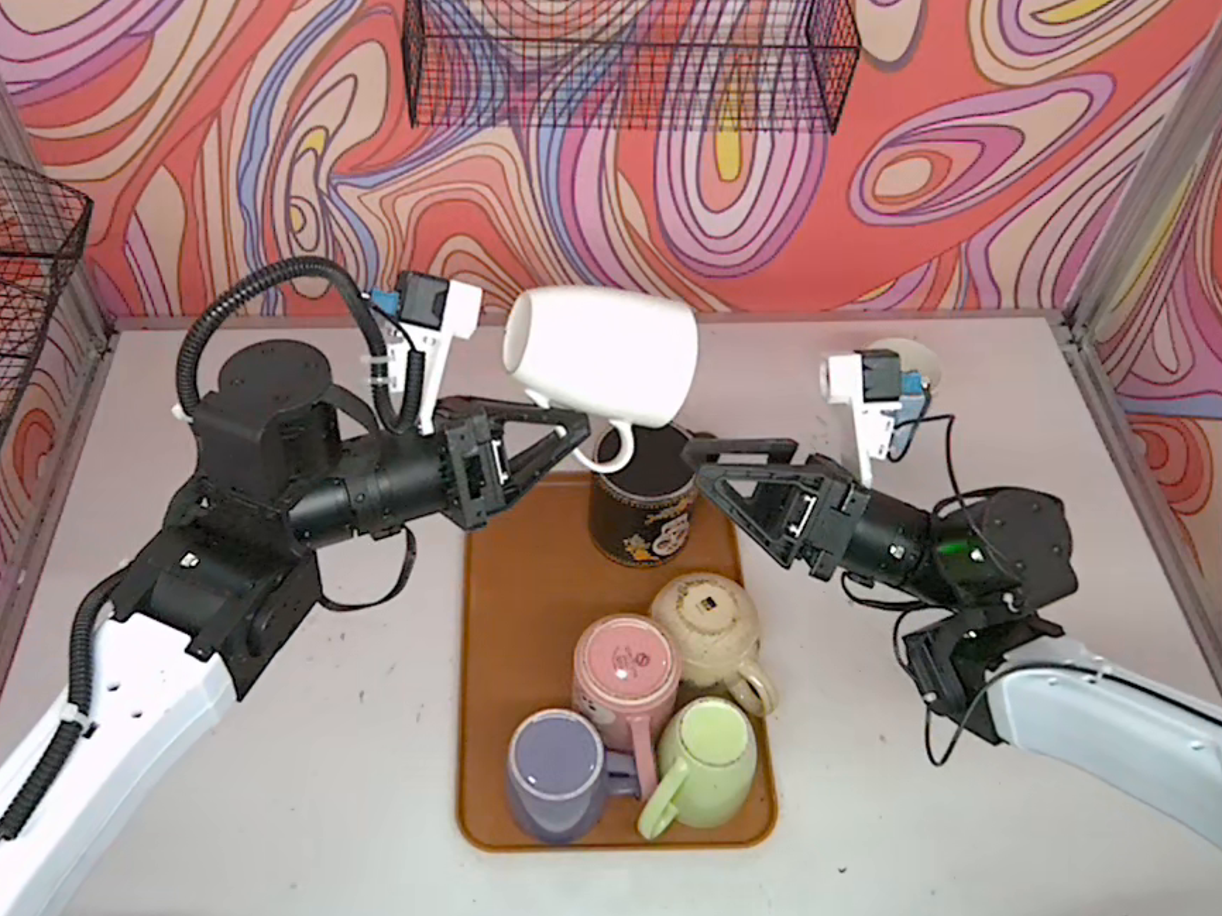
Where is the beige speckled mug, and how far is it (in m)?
(713, 621), 0.882 m
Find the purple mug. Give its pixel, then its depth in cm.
(559, 764), 81.2 cm
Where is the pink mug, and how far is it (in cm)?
(627, 665), 83.1 cm
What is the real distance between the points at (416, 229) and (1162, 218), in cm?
81.8
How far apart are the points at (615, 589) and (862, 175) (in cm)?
52.8
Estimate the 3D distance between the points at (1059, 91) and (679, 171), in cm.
38.7
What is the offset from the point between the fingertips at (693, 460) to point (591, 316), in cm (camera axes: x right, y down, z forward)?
-7.0, -9.0, -5.8
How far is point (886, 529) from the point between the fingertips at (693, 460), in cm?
13.1
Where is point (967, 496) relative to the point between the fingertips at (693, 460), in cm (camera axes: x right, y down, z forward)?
16.5, 2.0, -4.1
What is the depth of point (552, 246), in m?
1.197
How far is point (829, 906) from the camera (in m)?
0.823
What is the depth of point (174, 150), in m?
1.087
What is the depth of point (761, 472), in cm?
64.0
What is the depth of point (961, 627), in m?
0.649
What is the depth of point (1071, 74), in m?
1.030
